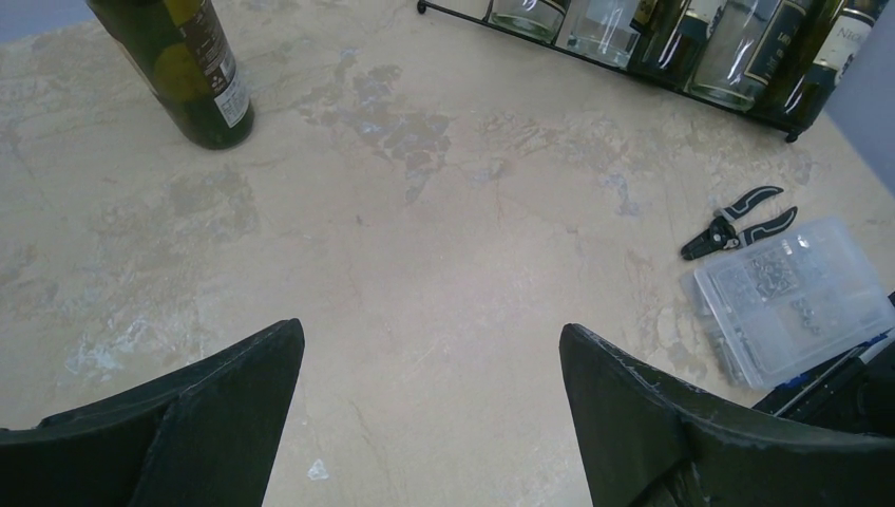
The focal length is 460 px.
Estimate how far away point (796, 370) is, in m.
0.45
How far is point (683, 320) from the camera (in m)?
0.49
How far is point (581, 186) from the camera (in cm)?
52.0
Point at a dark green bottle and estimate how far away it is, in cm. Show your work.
Pixel: (827, 42)
Edge pixels: (794, 42), (844, 72)
Size in pixels = sqrt((844 - 794)^2 + (72 - 42)^2) = 58 px
Real size ≈ 6.6 cm
Distance from the camera = focal length * real size / size in pixels = 460 * 6.6 / 58 = 52.3 cm
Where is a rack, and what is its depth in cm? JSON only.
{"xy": [750, 116], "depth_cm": 57.6}
